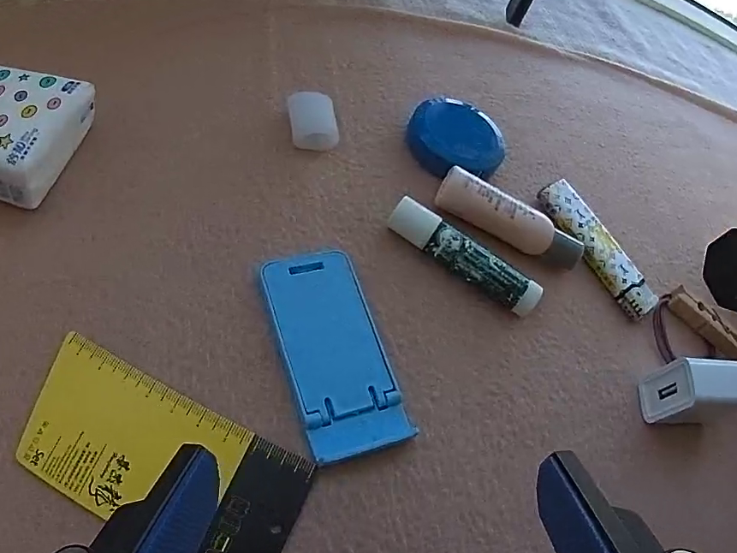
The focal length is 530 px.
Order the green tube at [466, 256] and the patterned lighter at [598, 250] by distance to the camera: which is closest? green tube
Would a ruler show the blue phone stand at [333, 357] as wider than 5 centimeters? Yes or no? no
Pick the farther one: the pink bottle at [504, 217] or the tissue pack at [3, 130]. pink bottle
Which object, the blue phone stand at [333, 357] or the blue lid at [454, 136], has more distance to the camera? blue lid
